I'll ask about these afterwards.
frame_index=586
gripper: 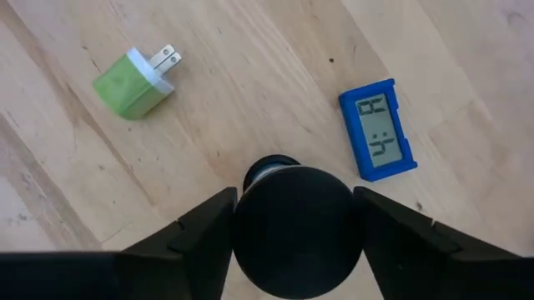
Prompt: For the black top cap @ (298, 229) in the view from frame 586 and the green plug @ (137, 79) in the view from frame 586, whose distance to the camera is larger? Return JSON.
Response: {"value": "green plug"}

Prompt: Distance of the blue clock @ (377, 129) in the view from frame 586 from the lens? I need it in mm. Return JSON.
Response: {"value_mm": 182}

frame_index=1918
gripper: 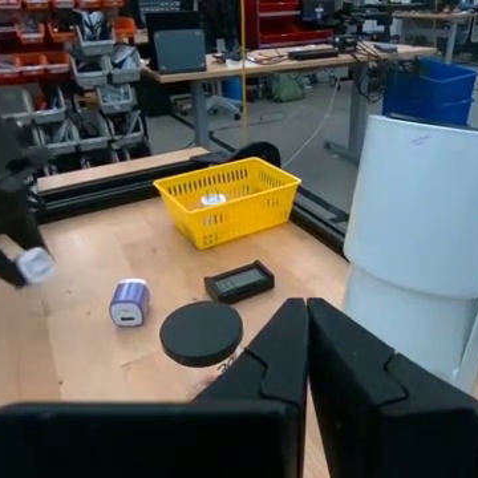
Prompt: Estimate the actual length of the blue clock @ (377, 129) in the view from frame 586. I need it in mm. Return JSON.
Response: {"value_mm": 62}

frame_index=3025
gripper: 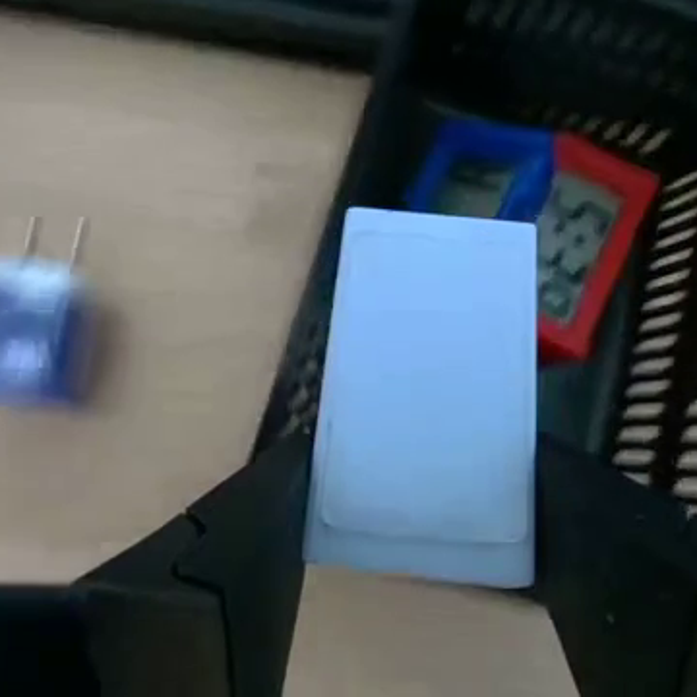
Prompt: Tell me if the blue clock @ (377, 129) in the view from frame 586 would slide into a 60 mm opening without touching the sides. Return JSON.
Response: {"value": true}

